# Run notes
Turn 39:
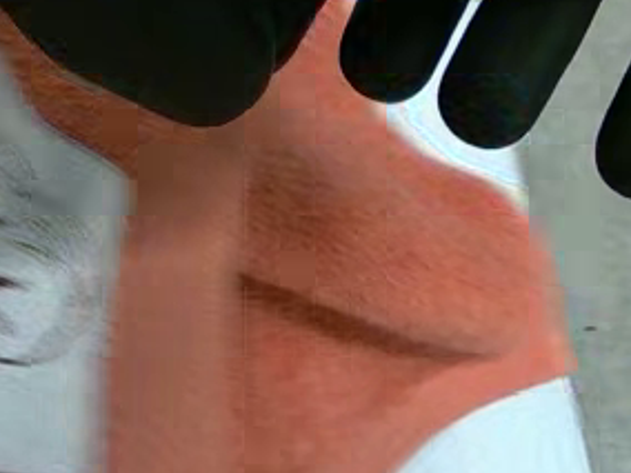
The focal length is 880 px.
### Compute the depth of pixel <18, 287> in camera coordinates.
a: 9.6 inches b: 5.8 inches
b

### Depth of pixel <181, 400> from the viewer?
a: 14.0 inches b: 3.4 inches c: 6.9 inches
c

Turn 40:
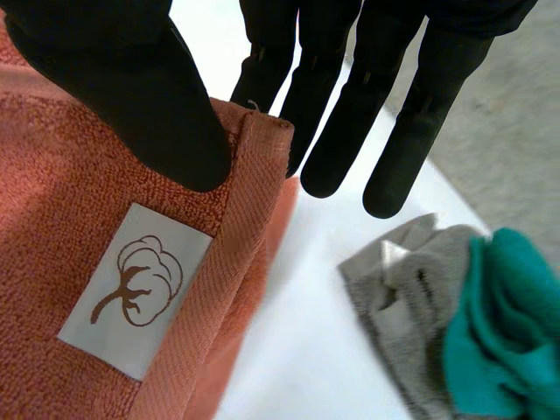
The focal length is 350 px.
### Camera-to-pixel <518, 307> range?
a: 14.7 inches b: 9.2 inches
b

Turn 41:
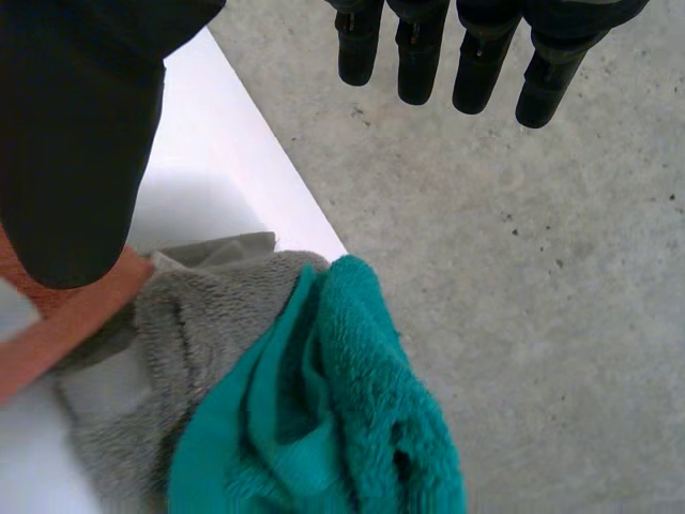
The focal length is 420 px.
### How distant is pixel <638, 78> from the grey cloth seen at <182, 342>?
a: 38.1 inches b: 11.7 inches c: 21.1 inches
c

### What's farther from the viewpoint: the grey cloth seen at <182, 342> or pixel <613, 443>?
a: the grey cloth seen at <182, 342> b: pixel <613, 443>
b

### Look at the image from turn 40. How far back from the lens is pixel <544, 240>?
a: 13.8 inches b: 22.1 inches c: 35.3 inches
b

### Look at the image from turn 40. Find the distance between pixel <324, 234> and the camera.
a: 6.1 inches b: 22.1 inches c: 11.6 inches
c

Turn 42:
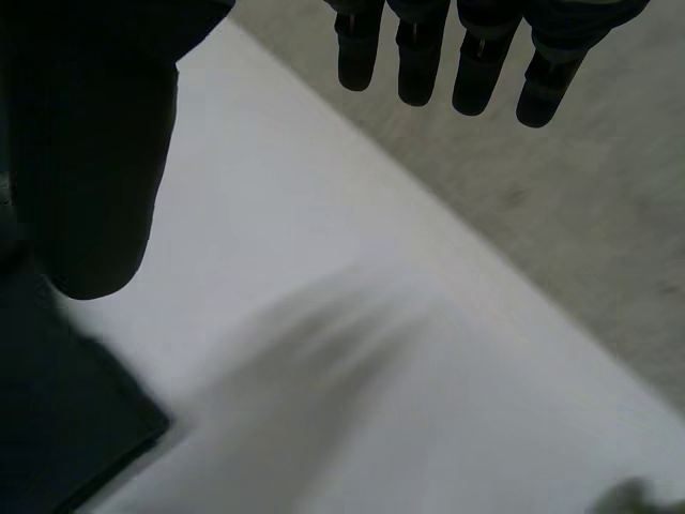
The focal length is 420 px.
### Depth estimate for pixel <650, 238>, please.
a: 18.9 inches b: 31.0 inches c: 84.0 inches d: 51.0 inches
a

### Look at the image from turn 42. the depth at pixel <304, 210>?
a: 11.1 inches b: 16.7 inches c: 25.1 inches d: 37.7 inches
b

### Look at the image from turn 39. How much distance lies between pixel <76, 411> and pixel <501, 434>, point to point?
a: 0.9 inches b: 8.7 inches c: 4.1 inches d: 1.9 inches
b

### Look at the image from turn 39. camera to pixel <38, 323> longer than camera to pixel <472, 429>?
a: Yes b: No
b

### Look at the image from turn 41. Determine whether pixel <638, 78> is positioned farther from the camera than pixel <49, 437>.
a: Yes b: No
a

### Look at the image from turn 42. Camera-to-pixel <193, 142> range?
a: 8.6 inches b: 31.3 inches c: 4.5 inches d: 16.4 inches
d

